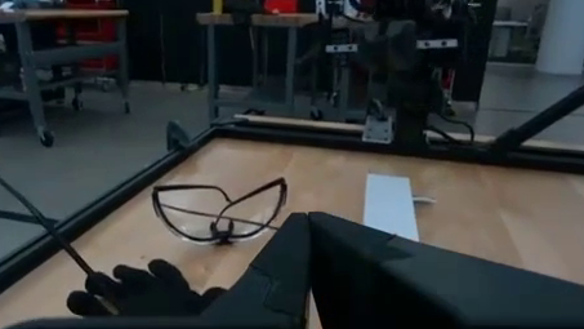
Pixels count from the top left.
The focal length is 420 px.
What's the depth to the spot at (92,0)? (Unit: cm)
427.7

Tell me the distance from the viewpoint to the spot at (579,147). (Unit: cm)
75.5

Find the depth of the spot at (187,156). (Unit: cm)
70.2

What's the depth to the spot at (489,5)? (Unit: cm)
421.4

